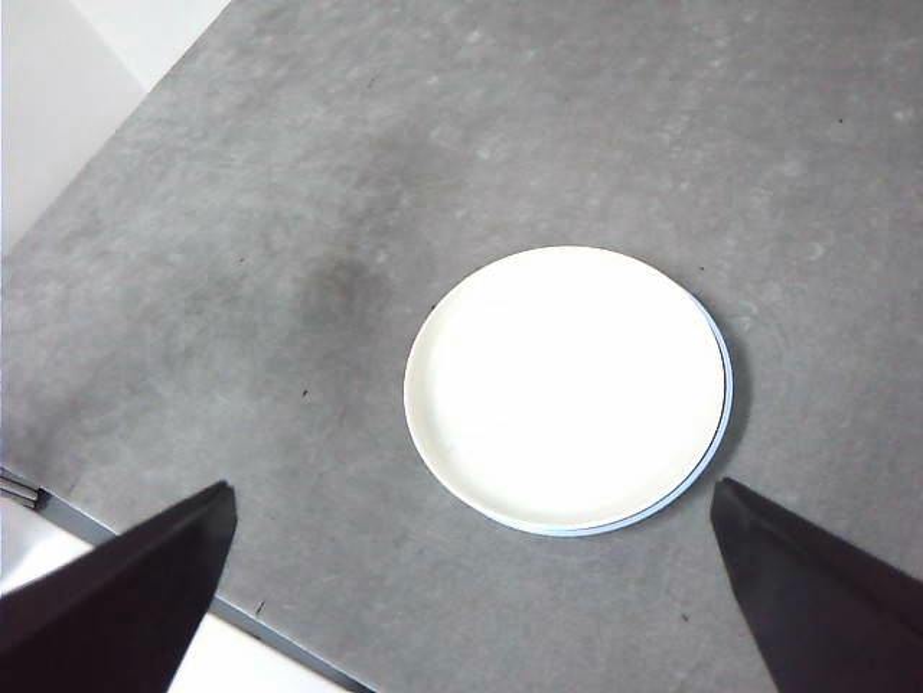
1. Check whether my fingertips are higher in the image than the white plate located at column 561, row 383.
no
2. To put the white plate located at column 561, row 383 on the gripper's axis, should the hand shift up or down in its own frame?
down
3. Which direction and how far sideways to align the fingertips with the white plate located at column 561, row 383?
right: 6 centimeters
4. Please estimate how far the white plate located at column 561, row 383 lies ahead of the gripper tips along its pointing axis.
~30 centimeters
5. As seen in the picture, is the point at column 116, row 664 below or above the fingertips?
below
